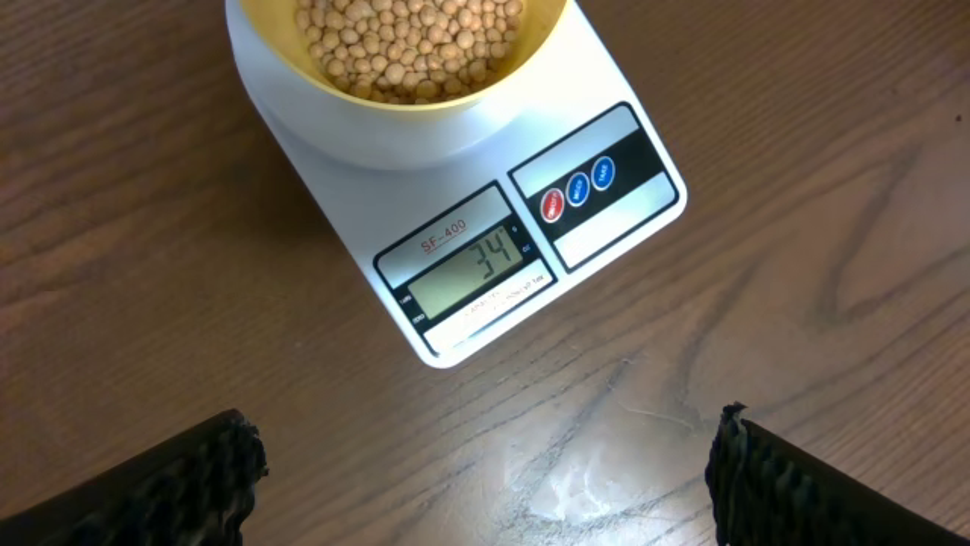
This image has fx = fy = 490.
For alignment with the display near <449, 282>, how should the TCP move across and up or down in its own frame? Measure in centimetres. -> Left: 1.8 centimetres, down: 3.1 centimetres
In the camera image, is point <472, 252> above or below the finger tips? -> Above
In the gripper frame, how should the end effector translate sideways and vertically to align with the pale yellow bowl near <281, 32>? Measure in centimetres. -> Left: 7.4 centimetres, up: 7.2 centimetres
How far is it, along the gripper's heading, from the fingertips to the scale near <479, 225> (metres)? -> Around 0.141 metres
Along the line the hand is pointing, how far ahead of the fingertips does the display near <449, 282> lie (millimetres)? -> Around 129 millimetres
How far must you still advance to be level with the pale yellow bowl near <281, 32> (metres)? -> Around 0.124 metres
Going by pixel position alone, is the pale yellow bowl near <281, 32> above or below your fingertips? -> Above
